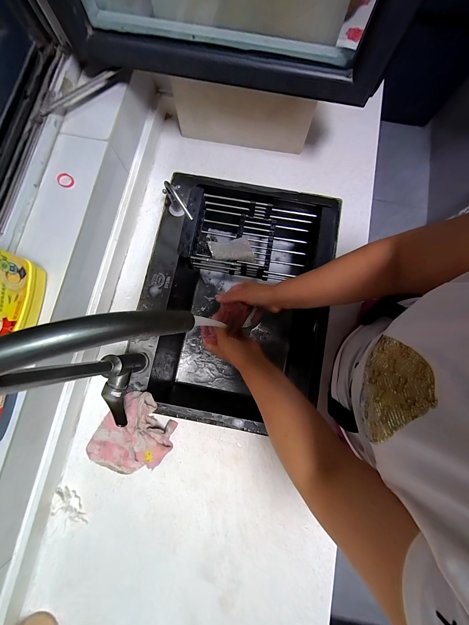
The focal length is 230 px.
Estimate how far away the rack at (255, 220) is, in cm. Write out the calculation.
Endpoints: (183, 223), (335, 245)
True size ~ 41.3 cm
Apparent size = sqrt((335 - 183)**2 + (245 - 223)**2) = 154 px
Distance = focal length * true size / apparent size = 230 * 41.3 / 154 = 61.7 cm
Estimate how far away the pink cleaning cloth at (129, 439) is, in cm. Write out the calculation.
Endpoints: (152, 396), (90, 461)
True size ~ 18.6 cm
Apparent size = sqrt((152 - 90)**2 + (461 - 396)**2) = 90 px
Distance = focal length * true size / apparent size = 230 * 18.6 / 90 = 47.5 cm
